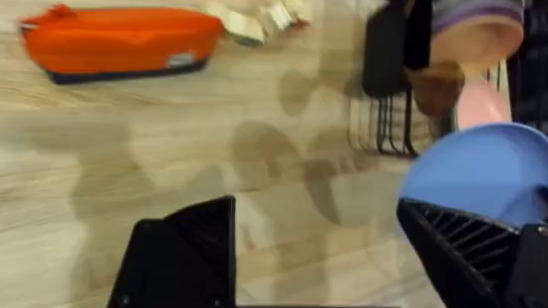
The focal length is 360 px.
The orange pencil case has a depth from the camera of 15.1 inches.
